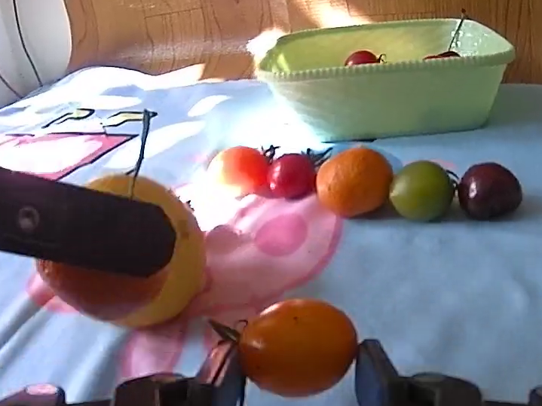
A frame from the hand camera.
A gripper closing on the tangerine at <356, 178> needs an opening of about 3.9 centimeters.
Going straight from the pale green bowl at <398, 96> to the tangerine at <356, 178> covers 10.1 centimeters.
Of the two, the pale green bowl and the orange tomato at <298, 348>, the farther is the pale green bowl.
